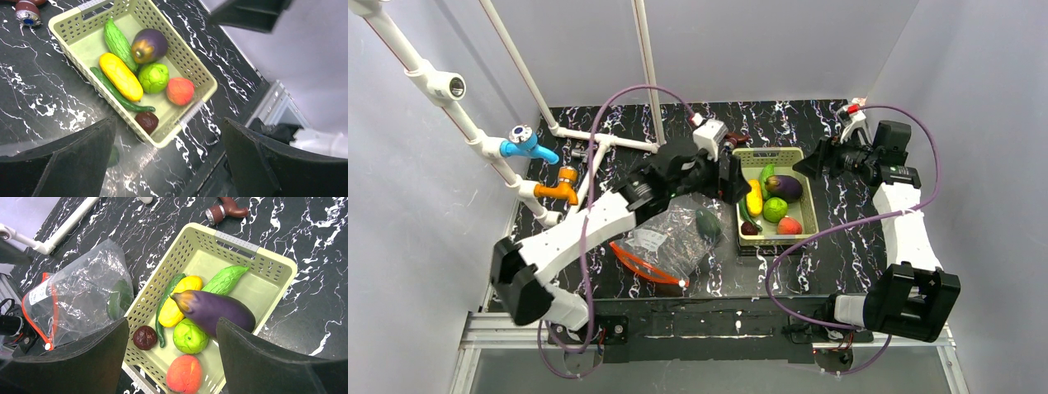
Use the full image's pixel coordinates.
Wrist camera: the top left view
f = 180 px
Between the purple eggplant at column 148, row 43 and the bumpy green cucumber at column 118, row 43, which is nearer the lens?
purple eggplant

Where along the depth axis is the point at column 84, row 152, counting from the camera? (in cm) Leave out the unit.
9.6

The red-orange tomato at column 179, row 91: less than 60 centimeters from camera? (Y/N)
Y

Depth estimate for the point at column 316, row 158, please. (in cm) Leave out the unit.
6.6

So how far away from us is the green round fruit at column 154, row 77 in this picture? (in cm) Leave out the unit.
37.0

Estimate the distance between the camera and the point at column 133, row 143. (in cm) Leave out the unit.
38.5

From where the camera stands, is the point at column 158, row 164 or the point at column 34, row 94 closer?
point at column 34, row 94

Need depth of the point at column 30, row 22 from the camera. (in cm) Leave out the unit.
33.9

